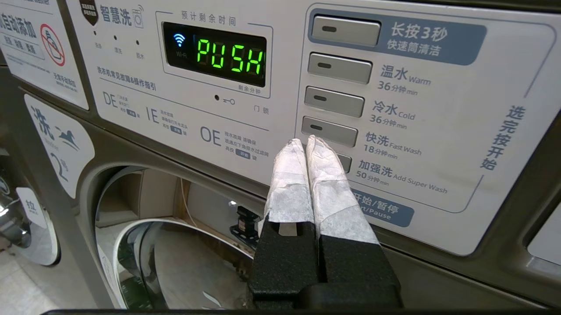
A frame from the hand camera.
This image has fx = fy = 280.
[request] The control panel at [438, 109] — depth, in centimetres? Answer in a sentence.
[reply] Relative to the camera, the control panel at [438, 109] sits at a depth of 12.6 centimetres.
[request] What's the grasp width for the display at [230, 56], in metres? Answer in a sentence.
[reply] The physical width of the display at [230, 56] comes out to 0.027 metres.
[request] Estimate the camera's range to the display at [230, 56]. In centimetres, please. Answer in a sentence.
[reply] The distance between the lens and the display at [230, 56] is 16.6 centimetres.
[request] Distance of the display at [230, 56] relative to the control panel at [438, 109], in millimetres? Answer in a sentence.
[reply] The Euclidean distance from the control panel at [438, 109] to the display at [230, 56] measures 115 millimetres.
